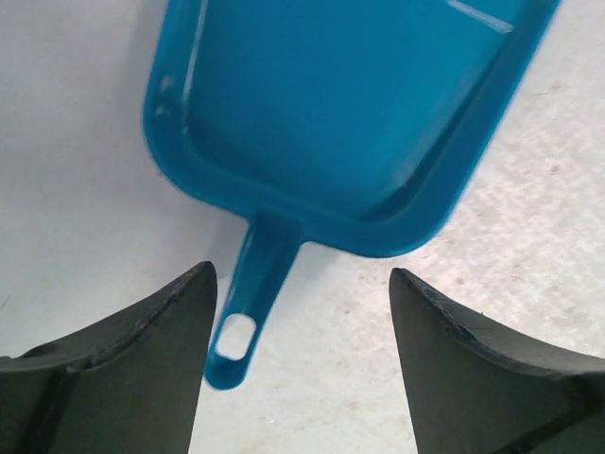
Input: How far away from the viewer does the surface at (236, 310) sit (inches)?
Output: Around 6.8 inches
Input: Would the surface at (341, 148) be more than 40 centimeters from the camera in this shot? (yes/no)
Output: No
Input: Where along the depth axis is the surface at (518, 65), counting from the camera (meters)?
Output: Around 0.150 meters
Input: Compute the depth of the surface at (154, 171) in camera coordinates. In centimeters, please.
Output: Around 16.7 centimeters
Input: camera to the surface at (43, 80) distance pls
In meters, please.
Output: Around 0.156 meters
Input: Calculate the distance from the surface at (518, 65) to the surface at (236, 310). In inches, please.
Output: Around 5.8 inches
